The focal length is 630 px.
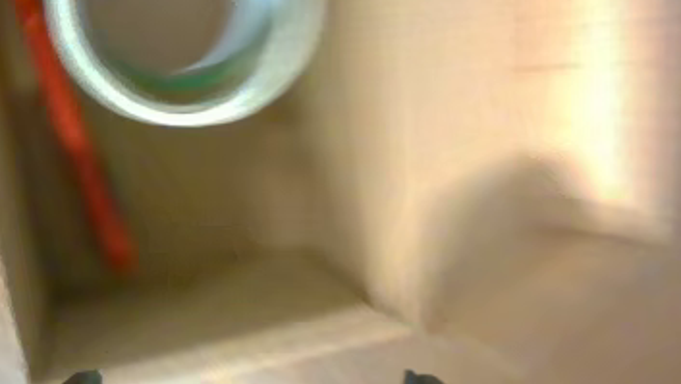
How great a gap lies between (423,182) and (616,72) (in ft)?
0.42

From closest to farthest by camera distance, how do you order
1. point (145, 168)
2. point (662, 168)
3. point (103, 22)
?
point (103, 22) < point (145, 168) < point (662, 168)

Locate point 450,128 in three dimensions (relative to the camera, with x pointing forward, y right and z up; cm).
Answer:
(33.6, 5.6, 3.3)

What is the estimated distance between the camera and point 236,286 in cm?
30.9

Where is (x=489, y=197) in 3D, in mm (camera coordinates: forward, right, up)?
(354, 79, -3)

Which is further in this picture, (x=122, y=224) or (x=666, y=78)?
(x=666, y=78)

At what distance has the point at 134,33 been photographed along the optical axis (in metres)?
0.27

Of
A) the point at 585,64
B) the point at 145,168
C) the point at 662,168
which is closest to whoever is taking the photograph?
the point at 145,168

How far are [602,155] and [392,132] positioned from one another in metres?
0.13

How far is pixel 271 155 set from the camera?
304 millimetres

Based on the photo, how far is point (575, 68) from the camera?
0.36 m

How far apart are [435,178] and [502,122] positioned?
48mm

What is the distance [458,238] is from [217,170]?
0.14m

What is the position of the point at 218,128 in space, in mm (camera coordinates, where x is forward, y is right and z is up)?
(292, -58, 30)

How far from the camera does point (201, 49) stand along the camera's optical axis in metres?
0.28

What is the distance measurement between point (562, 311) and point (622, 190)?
79mm

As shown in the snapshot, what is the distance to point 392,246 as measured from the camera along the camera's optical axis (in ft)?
1.11

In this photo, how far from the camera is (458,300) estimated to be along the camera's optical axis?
36.1cm

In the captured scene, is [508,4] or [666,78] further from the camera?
[666,78]

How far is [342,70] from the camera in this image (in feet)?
1.01

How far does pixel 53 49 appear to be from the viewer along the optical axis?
0.843 feet

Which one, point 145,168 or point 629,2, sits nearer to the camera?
point 145,168

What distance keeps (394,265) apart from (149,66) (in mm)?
164
